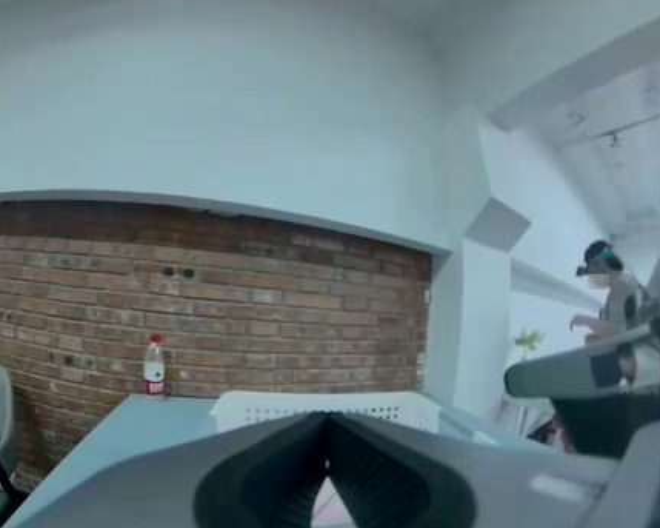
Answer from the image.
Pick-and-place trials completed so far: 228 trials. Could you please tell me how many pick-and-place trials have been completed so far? So far, 228 trials have been completed.
Estimate, in the real 3D scene, the distance from the point at (314, 110) to the point at (350, 253). [metres] Format: JSON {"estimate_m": 0.599}
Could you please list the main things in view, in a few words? Bottle, white basket, table, brick wall, person, plant, gripper.
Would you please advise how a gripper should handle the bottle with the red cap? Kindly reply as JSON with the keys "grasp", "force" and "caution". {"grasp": "around the middle of the body, from the side", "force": "gentle but firm", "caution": "keep it upright and avoid squeezing it too hard"}
Report the point-to-point distance between the point at (171, 145) and the basket @ (320, 402). [metres] Format: JSON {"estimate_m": 0.865}
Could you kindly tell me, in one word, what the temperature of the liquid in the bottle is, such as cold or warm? Unknown
